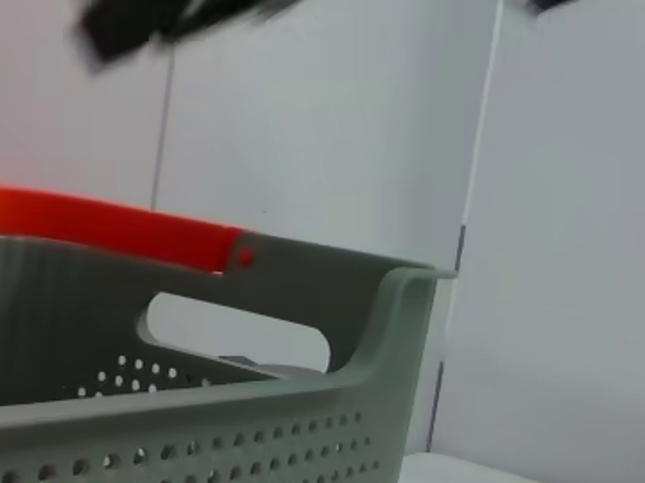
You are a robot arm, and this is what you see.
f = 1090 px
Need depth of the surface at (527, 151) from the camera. 94.1 centimetres
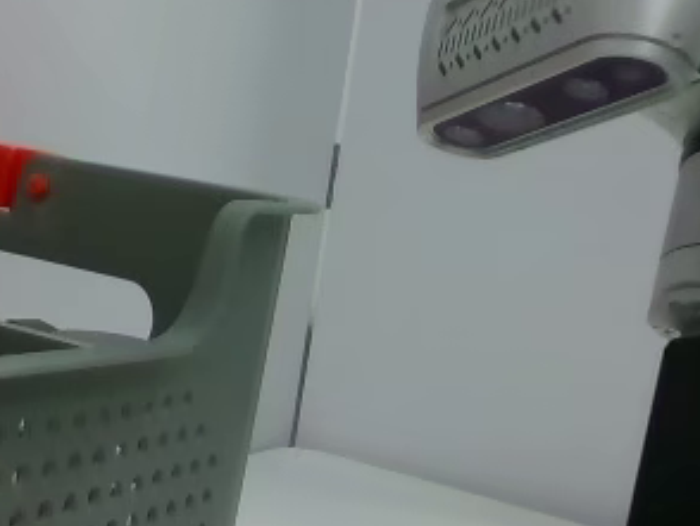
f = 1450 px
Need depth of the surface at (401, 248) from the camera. 96.1 centimetres
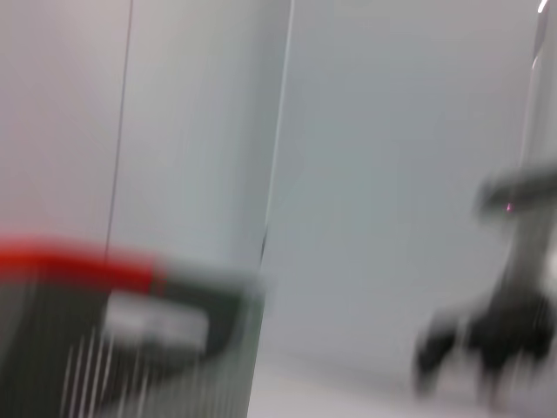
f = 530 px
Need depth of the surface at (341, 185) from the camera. 89.1 centimetres
